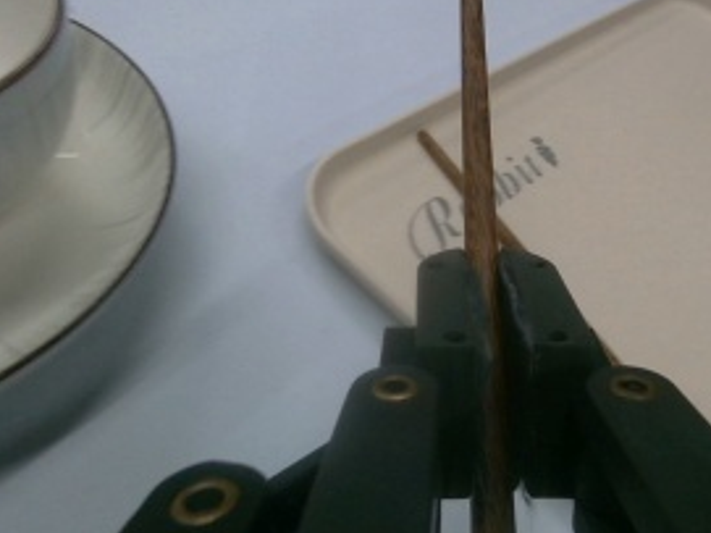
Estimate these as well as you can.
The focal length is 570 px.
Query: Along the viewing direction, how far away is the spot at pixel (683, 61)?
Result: 335 mm
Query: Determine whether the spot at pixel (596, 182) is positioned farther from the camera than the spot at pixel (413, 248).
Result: yes
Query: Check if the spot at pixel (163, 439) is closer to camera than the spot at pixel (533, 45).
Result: yes
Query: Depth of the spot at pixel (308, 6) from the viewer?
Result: 303 mm
